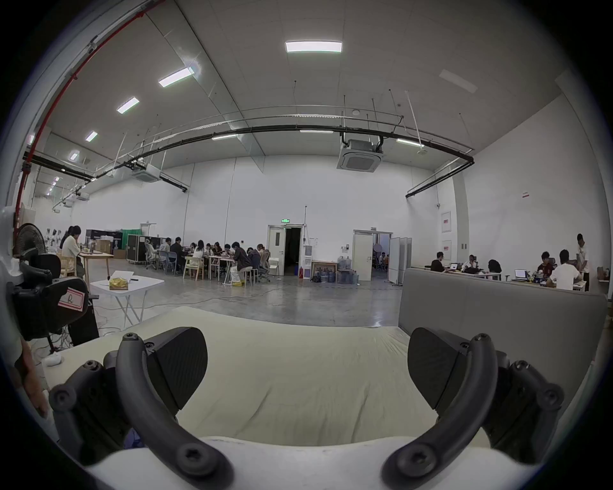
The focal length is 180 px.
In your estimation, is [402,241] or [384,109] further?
[402,241]

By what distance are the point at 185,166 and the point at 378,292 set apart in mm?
10727

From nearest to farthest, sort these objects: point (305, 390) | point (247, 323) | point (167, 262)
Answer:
1. point (305, 390)
2. point (247, 323)
3. point (167, 262)

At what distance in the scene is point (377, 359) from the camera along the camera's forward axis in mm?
854

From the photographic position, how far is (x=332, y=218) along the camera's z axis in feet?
24.590

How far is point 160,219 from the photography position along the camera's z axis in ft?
25.166

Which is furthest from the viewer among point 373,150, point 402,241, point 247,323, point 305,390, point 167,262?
point 402,241

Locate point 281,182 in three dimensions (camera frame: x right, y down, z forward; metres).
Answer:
(-1.108, -2.759, 7.606)

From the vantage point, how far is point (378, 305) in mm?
3792

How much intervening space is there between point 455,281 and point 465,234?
7.859 metres

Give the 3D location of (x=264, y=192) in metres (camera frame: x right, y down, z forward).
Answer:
(-1.831, -2.295, 7.601)

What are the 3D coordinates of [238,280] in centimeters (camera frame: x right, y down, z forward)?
(-190.5, 99.6, 480.1)

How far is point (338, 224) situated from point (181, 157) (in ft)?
27.253

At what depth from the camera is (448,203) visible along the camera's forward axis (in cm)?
644.9

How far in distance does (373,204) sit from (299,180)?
3377 millimetres

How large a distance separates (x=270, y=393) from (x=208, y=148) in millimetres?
8787

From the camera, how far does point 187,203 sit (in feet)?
25.128

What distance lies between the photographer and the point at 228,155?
7444mm

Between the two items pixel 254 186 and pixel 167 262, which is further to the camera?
pixel 254 186

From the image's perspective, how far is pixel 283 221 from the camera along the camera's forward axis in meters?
7.538

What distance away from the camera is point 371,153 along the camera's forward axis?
3.599 metres

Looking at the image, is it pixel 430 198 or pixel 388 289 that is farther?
pixel 430 198

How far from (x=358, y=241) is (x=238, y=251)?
15.881 feet
